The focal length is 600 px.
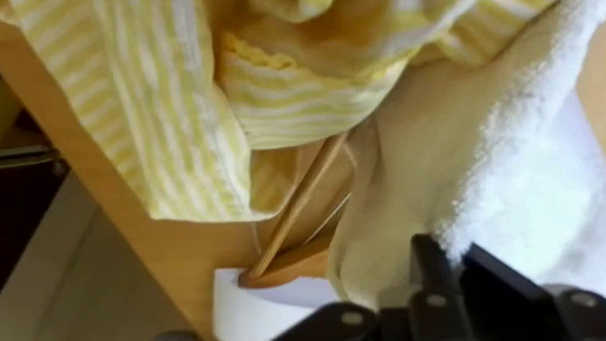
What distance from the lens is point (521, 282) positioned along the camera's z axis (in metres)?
0.13

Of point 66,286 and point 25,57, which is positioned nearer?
point 25,57

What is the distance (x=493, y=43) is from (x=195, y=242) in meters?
0.31

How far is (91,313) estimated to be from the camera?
101.5 cm

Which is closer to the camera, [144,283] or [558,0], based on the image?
[558,0]

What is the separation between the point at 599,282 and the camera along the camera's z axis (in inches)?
7.35

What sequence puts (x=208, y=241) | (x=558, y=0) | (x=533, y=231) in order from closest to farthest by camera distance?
(x=558, y=0) < (x=533, y=231) < (x=208, y=241)

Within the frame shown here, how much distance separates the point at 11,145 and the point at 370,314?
4.776ft

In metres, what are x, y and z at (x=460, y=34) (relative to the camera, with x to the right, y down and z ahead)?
(0.045, -0.038, 0.170)

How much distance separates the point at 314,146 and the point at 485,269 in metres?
0.22

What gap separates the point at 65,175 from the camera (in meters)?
1.37

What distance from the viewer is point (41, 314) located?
1.04 m

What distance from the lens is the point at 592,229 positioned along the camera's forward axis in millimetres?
189

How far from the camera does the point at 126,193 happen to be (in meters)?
0.41

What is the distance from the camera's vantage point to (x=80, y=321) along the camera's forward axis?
1.01 meters

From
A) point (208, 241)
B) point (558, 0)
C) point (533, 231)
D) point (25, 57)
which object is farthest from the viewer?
point (208, 241)

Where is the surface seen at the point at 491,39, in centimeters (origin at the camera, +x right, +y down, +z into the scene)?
(5.3, -3.7, 16.8)

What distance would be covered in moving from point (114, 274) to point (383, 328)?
1.01 m

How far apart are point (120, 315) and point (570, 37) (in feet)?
3.16

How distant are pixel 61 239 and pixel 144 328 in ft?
0.95

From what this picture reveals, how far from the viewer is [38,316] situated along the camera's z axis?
1.03m

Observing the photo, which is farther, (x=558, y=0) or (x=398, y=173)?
(x=398, y=173)

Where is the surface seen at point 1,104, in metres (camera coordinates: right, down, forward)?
(-0.580, -0.125, 1.217)
